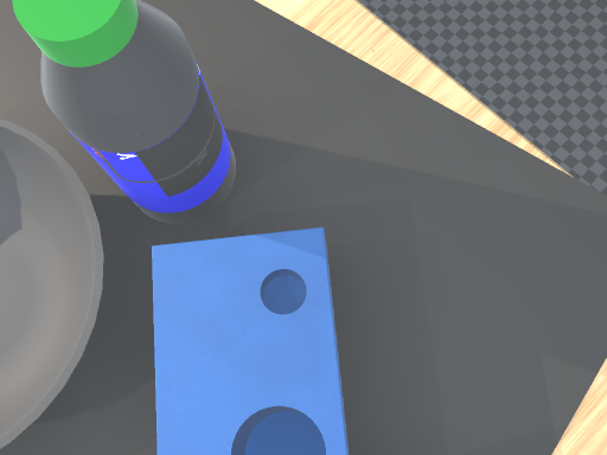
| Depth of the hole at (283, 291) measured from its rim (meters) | 0.009 metres |
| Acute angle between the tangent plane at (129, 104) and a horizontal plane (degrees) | 66 degrees |
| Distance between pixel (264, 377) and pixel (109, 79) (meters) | 0.111 metres |
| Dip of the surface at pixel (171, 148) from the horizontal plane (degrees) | 90 degrees |
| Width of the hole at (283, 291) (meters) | 0.017 metres |
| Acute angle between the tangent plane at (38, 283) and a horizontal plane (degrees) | 2 degrees |
